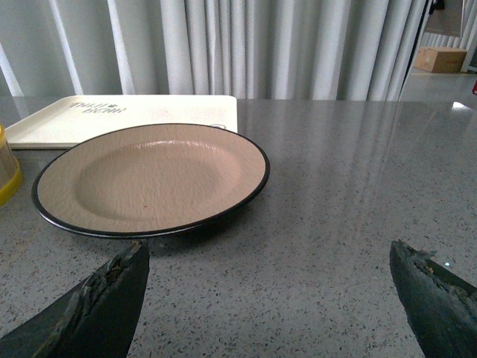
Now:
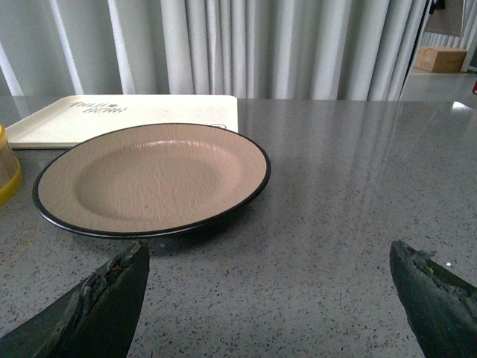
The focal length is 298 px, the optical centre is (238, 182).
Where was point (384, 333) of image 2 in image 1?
[382, 333]
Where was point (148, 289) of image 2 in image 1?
[147, 288]
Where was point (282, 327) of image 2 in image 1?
[281, 327]
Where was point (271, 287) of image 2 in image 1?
[270, 287]
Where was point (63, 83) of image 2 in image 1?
[63, 84]
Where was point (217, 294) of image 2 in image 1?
[216, 294]
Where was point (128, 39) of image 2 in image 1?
[128, 39]
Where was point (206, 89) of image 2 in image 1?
[206, 89]
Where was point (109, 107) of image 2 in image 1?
[109, 107]
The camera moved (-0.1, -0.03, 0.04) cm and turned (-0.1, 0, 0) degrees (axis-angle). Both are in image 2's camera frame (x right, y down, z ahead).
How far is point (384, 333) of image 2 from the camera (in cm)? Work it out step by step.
Same point in image 1: (382, 333)
Lens distortion: small
Without the rotation = (382, 333) rotated by (0.1, 0, 0) degrees = (382, 332)
Disparity in x = 382 - 384 = -2 px, too small to triangulate
Depth by eye ≈ 19.6 cm
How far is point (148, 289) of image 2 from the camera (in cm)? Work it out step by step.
Same point in image 1: (147, 288)
Lens distortion: small
Without the rotation = (147, 288) rotated by (0.1, 0, 0) degrees = (147, 287)
Disparity in y = 287 - 289 = -2 px, too small to triangulate
Depth by eye ≈ 22.5 cm
